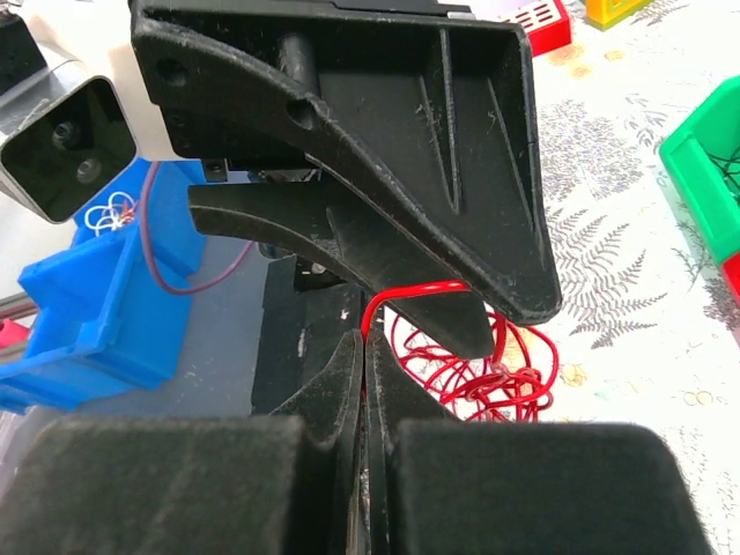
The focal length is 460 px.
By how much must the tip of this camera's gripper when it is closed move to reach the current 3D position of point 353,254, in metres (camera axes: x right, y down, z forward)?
(-0.005, -0.029, 0.007)

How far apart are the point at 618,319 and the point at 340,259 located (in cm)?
27.8

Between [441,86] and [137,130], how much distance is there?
0.099m

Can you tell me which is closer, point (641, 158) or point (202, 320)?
point (641, 158)

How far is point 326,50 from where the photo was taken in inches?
4.69

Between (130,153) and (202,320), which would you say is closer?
(130,153)

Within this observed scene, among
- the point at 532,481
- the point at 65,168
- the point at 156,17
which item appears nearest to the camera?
the point at 532,481

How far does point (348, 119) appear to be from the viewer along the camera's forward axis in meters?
0.120

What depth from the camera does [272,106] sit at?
0.112 metres

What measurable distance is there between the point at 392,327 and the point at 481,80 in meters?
0.307

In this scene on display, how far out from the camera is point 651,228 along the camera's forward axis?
37.2cm

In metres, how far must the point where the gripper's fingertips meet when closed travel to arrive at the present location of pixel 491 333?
0.043

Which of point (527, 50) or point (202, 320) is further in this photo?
point (202, 320)

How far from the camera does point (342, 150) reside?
113 mm

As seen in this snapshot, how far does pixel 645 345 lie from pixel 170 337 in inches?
18.61

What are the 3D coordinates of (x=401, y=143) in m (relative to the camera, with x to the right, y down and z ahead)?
(0.008, -0.037, 0.121)

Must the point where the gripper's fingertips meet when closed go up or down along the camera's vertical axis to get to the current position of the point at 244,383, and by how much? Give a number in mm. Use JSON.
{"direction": "down", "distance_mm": 85}

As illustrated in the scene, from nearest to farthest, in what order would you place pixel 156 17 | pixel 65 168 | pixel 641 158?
1. pixel 156 17
2. pixel 65 168
3. pixel 641 158

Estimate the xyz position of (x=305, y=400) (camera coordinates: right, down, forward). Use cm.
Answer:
(-1.2, 2.2, 8.6)

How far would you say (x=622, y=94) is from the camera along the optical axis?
459 millimetres

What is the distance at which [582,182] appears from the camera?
1.391 ft

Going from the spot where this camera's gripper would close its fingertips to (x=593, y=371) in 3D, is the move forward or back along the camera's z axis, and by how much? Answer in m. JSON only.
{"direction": "forward", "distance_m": 0.184}

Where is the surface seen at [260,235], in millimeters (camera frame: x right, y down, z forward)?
(-40, -17, 166)

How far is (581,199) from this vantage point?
41.5 centimetres

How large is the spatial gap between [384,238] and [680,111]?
412 mm

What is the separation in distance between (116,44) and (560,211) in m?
0.382

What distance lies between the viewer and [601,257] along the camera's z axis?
1.238 feet
